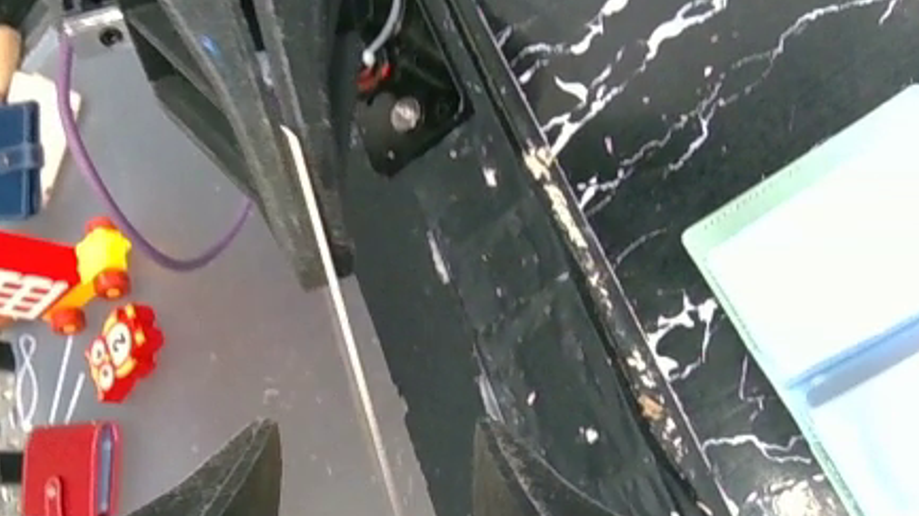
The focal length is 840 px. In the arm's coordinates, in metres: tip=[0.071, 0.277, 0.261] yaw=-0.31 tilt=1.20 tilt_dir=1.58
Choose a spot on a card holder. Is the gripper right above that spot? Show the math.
Card holder: pixel (871, 238)
Where the gripper would land: (764, 486)
Error right in the image ≈ 0.051 m
Error up in the image ≈ 0.090 m
Image right, in the arm's axes = (cos(yaw), sin(yaw)) = (cos(-0.31), sin(-0.31)) = (0.952, -0.305)
Image up, in the arm's axes = (-sin(yaw), cos(yaw)) = (0.305, 0.952)
Move = error right × image right + error up × image up = 0.051 × (0.952, -0.305) + 0.090 × (0.305, 0.952) = (0.076, 0.070) m
New position = tip + move = (0.071, 0.277) + (0.076, 0.070) = (0.147, 0.347) m
Length of the move = √(0.076² + 0.070²) = 0.103 m
Lined up (within 0.02 m)? 0.103 ≥ 0.02, so no
